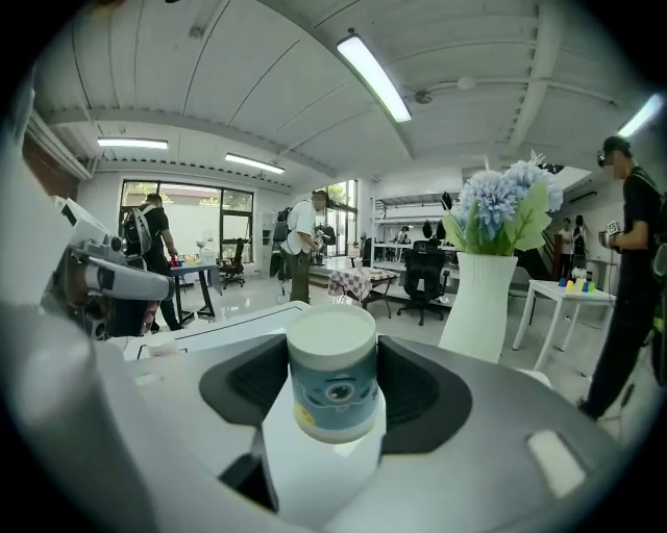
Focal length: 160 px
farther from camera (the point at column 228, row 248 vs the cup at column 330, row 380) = the point at column 228, row 248
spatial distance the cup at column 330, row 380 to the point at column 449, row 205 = 2.6 m
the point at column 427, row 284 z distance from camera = 1.8 m
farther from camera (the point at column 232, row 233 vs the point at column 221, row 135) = the point at column 232, row 233
